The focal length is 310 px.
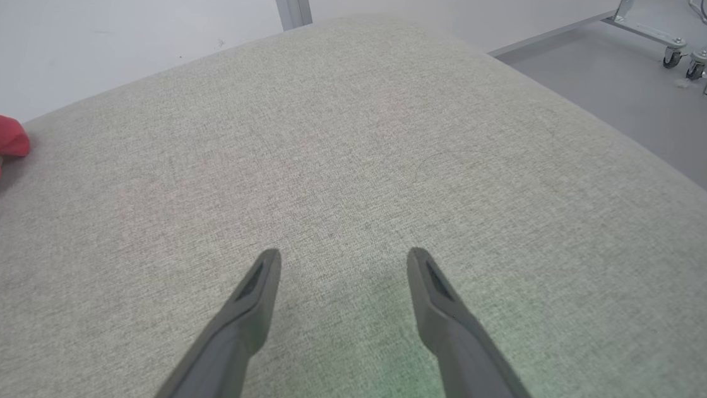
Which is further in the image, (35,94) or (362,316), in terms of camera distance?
(35,94)

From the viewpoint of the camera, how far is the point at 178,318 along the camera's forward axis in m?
0.134

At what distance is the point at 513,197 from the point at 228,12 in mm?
489

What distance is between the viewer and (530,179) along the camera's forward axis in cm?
18.4

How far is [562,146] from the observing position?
8.03 inches

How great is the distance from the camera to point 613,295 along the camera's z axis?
0.469 feet

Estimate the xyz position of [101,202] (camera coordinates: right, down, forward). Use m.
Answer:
(-0.152, 0.002, 0.176)

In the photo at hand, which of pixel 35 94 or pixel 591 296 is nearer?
pixel 591 296

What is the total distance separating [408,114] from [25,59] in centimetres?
51.6

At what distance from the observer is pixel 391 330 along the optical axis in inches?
5.18

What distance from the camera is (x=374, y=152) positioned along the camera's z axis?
19.6cm

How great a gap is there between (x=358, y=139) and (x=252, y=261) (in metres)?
0.103

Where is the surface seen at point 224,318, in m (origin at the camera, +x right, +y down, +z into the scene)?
(-0.032, 0.029, 0.074)

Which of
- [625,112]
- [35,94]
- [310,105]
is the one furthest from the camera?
[625,112]

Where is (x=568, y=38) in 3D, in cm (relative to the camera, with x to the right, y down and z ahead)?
(72.0, -53.7, 106.0)

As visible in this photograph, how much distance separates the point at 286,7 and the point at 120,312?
53.2 centimetres

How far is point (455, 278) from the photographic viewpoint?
146mm

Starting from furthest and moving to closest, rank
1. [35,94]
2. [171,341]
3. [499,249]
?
[35,94]
[499,249]
[171,341]

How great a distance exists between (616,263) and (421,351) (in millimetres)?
106

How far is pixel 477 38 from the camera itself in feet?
2.691

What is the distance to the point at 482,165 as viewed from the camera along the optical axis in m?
0.189

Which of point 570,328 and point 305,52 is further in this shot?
point 305,52

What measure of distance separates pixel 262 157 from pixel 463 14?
755mm
